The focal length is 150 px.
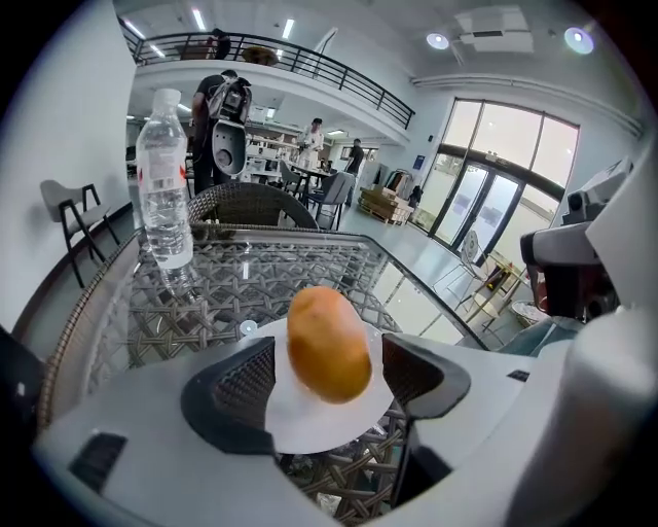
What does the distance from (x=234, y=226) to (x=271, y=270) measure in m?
0.148

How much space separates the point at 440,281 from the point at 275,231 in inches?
98.22

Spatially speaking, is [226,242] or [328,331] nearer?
[328,331]

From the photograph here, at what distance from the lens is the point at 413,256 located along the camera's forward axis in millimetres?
2490

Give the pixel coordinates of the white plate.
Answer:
(301, 426)

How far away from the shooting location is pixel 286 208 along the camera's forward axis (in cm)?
66.1

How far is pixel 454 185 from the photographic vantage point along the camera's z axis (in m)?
3.144

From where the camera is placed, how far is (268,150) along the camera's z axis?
2930 mm

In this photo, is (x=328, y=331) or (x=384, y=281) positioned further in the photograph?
(x=384, y=281)

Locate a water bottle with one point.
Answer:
(166, 181)

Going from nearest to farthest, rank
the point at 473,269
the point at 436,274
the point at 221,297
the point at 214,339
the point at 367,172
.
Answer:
the point at 214,339, the point at 221,297, the point at 473,269, the point at 436,274, the point at 367,172

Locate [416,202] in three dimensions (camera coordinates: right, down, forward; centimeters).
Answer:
(239.3, -166.1, 382.0)

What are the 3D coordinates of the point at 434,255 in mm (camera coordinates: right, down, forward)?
(2172, -136, 2894)

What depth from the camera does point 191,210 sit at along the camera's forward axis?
0.428m

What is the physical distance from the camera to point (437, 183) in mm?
3549

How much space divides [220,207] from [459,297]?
8.852ft

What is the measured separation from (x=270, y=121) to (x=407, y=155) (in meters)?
3.885

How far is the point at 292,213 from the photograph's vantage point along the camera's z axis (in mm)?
661

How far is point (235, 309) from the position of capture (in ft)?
0.569
